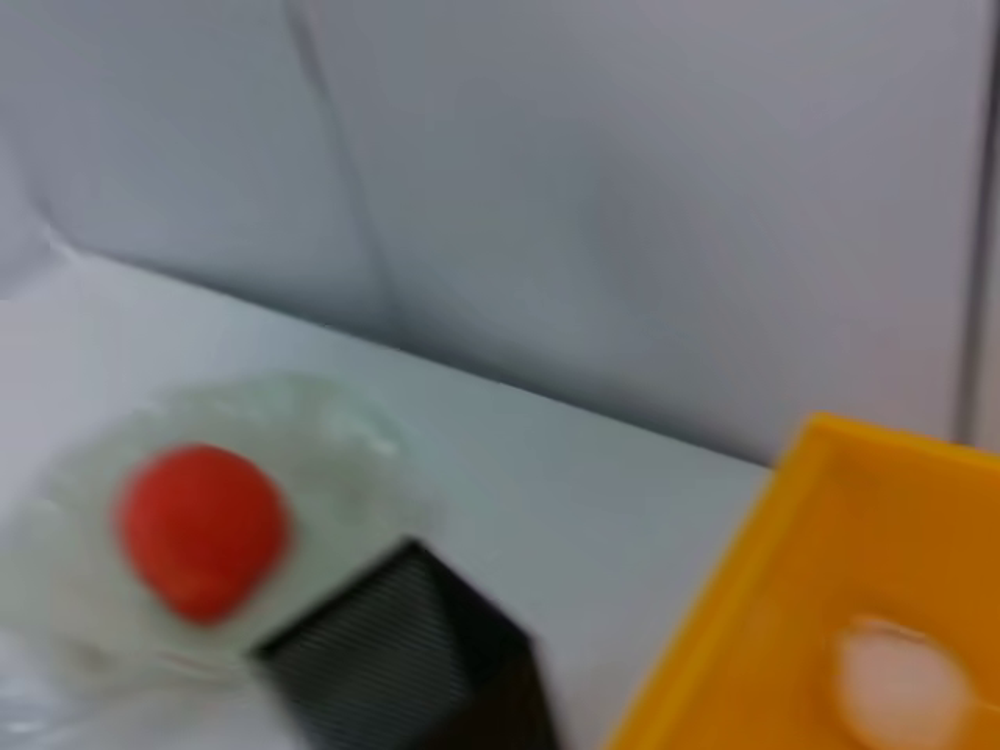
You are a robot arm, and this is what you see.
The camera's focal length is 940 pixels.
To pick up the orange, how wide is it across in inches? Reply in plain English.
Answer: The orange is roughly 3.3 inches across.
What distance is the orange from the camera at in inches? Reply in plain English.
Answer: Along the camera's viewing axis, the orange is 18.7 inches out.
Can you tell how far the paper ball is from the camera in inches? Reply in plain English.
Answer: The paper ball lies at roughly 14.6 inches from the camera.
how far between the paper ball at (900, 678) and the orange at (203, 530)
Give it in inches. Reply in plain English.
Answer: In the real scene, the paper ball and the orange are separated by 12.8 inches, point to point.
